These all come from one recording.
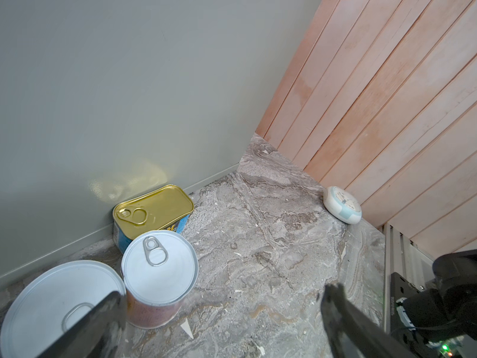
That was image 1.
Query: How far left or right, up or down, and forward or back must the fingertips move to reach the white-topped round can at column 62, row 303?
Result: 12.0 cm left, then 5.7 cm down, then 3.9 cm forward
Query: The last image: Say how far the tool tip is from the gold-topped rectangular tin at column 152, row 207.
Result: about 19.0 cm
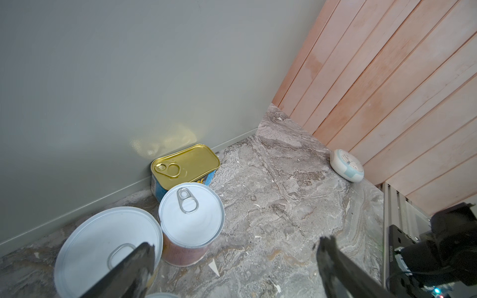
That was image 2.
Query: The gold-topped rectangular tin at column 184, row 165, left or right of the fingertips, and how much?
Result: 6.9 cm left
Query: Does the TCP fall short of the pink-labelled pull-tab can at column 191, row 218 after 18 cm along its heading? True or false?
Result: false
